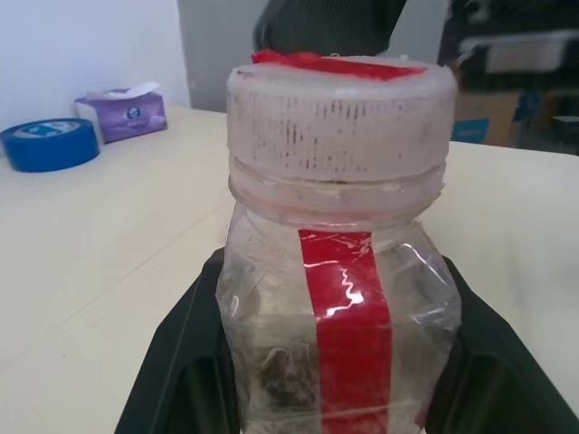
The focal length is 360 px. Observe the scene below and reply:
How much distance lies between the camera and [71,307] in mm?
264

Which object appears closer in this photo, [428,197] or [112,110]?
[428,197]

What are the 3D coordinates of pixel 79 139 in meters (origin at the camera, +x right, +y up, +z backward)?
(-0.303, 0.113, -0.507)

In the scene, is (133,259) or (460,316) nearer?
(460,316)

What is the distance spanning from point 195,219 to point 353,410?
33.2cm

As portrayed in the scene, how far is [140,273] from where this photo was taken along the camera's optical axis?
29.8 cm

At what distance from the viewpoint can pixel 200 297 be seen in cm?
6.9

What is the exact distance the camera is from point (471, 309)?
2.58 inches

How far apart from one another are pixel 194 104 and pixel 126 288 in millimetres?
655

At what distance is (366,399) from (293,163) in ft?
0.136

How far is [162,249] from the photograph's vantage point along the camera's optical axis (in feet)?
1.077

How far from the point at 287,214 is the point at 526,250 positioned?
334 mm

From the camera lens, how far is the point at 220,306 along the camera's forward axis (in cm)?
6.5

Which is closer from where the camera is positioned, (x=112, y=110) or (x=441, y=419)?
(x=441, y=419)

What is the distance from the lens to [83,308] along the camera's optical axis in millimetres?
263

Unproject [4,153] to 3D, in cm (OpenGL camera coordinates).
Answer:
(-43.2, 9.8, -53.3)

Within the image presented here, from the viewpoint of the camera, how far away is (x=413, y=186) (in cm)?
5.9
